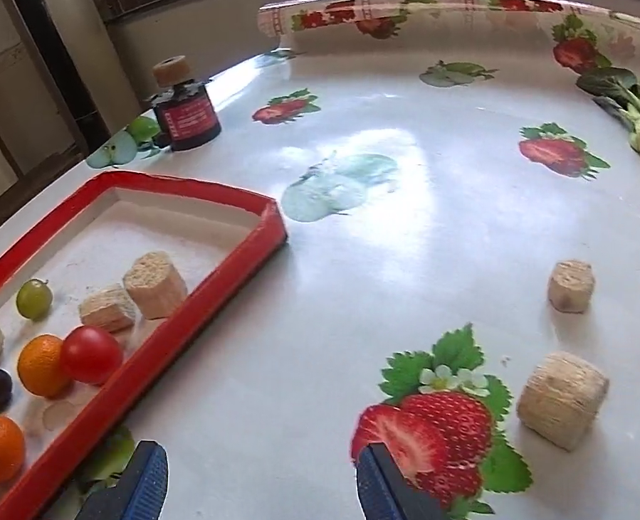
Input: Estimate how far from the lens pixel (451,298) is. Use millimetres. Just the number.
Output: 212
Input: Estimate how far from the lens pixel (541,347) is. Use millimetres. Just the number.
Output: 181
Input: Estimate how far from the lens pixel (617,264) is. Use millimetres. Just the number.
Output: 209
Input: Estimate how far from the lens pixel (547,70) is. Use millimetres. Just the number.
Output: 434
